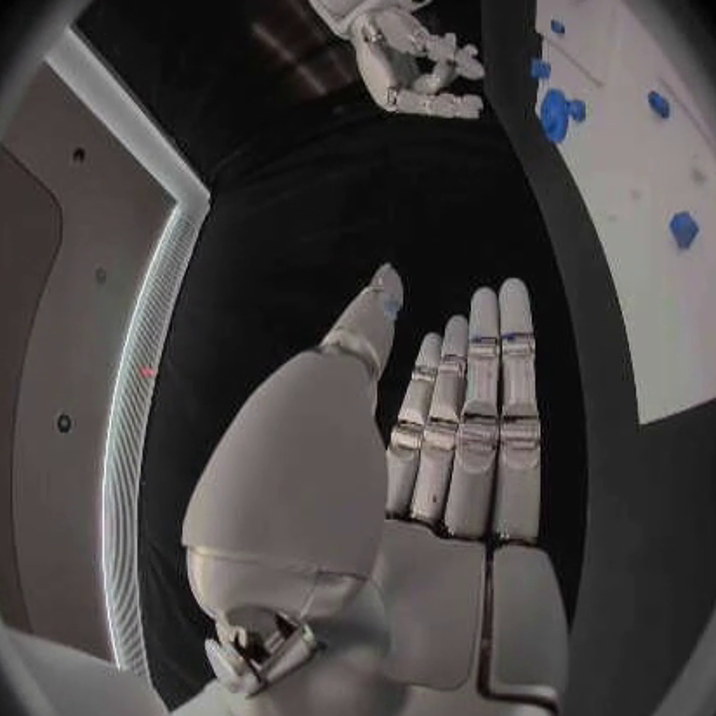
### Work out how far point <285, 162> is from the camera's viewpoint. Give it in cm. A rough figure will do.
131cm.

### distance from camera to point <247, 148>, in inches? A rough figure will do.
50in.

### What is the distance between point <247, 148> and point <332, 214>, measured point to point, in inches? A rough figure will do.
37in.

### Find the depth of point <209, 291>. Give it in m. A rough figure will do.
1.10m.

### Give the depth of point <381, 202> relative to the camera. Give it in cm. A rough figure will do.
90cm.

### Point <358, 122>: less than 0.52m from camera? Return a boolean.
False

